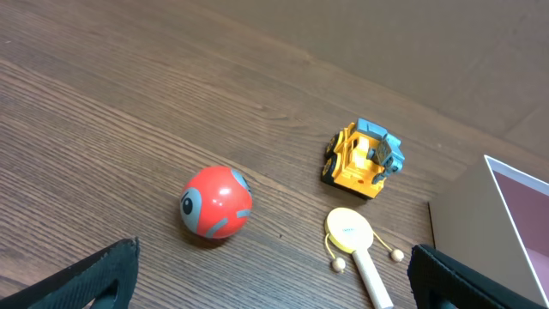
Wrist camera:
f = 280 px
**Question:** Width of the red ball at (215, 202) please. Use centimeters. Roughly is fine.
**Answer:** 6 cm

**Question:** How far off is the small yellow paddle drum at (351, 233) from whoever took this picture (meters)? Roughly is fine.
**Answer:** 0.28 m

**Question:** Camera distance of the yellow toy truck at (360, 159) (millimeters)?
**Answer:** 292 mm

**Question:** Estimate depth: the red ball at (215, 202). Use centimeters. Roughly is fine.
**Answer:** 21 cm

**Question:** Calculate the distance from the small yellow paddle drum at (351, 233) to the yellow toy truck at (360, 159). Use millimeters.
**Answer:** 77 mm

